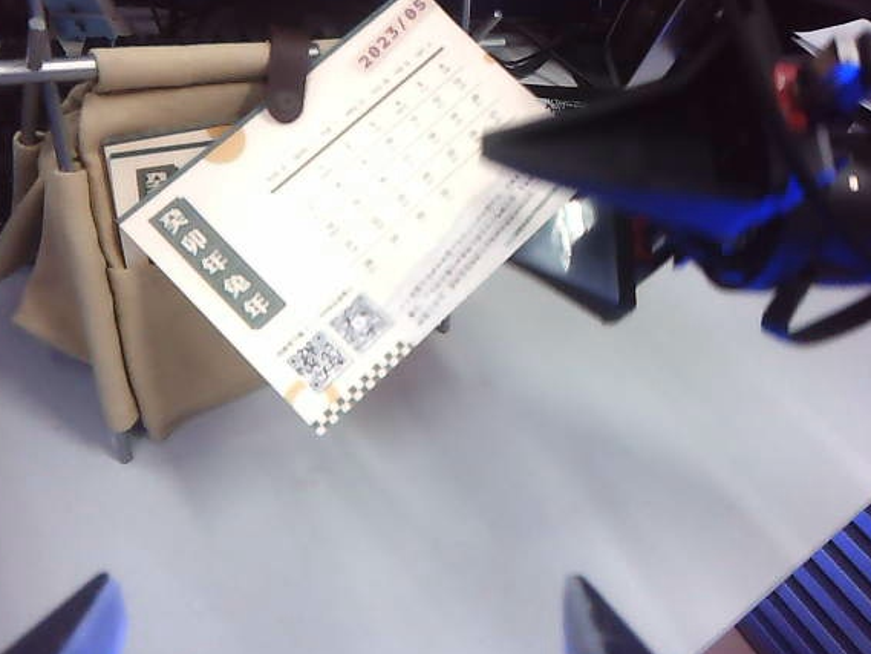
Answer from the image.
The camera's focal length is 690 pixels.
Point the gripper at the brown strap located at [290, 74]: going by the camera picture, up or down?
up
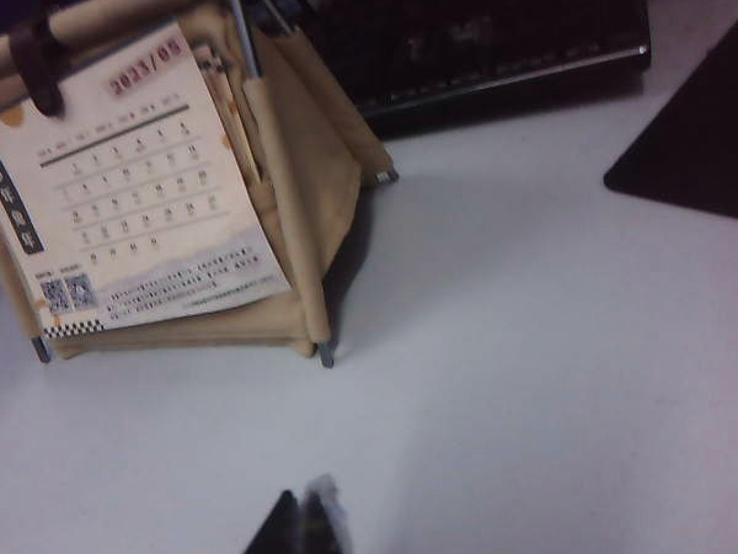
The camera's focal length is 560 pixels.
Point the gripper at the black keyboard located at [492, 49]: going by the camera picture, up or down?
up
